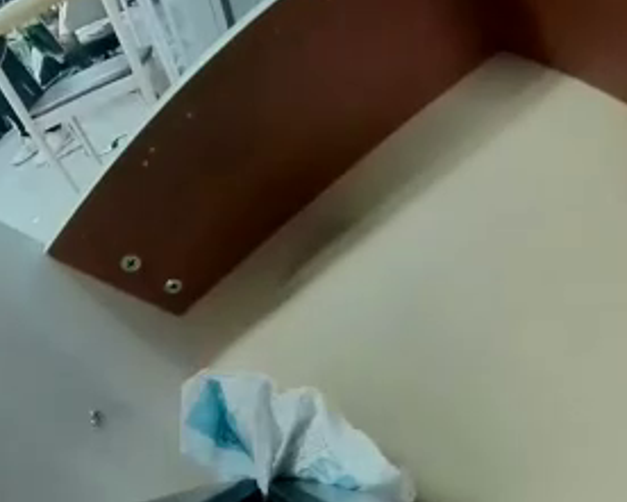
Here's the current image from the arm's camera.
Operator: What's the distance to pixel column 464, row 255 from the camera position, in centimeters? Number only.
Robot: 15.2
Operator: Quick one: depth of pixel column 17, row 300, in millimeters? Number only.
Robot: 126
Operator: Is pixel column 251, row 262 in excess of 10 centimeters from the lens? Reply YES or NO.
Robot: YES.
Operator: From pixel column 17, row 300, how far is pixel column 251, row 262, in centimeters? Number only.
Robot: 13.2
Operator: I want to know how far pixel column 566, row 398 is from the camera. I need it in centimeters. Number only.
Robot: 10.6
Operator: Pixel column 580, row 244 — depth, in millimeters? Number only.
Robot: 129
